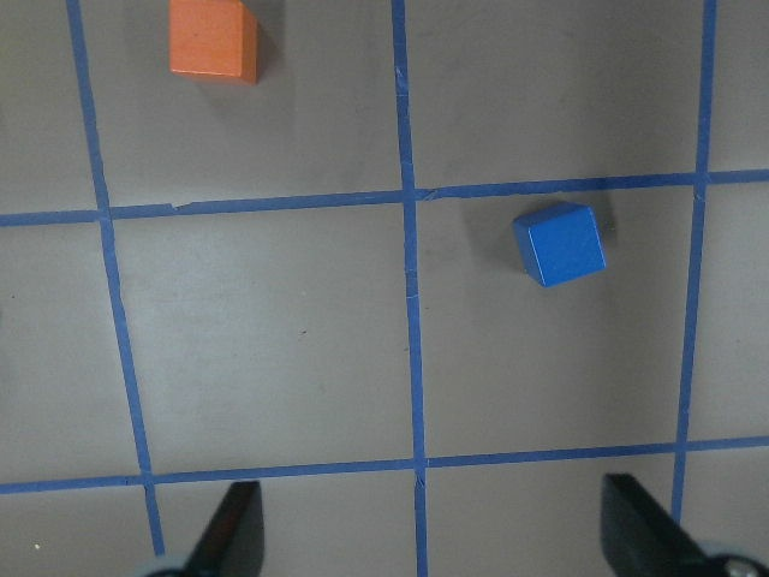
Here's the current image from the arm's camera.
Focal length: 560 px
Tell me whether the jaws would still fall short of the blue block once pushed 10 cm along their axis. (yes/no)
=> Yes.
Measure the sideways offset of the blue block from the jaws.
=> 11.3 cm to the right.
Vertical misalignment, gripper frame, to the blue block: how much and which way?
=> 6.8 cm up.
